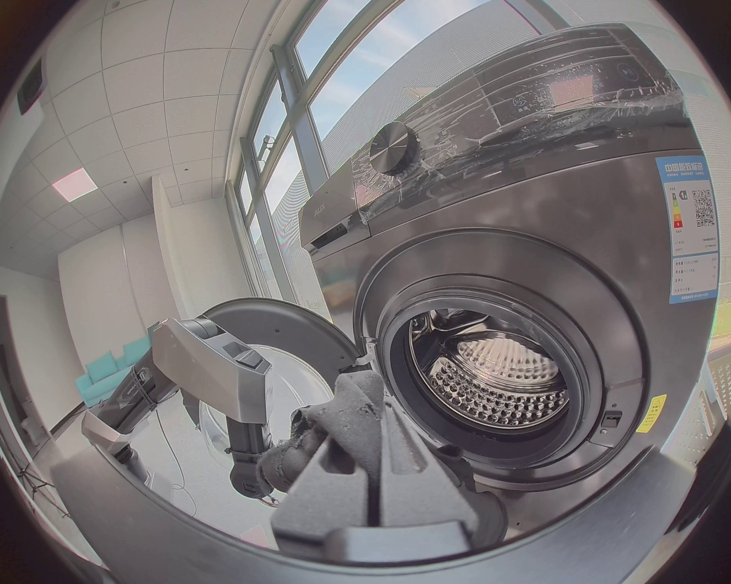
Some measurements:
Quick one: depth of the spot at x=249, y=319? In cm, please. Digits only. 33.5
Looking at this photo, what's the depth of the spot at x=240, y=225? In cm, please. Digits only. 338.6
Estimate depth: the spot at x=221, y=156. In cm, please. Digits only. 244.5
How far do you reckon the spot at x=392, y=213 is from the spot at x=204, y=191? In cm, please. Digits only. 456.1
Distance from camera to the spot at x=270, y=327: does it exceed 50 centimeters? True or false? False
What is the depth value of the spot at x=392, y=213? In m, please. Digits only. 0.230
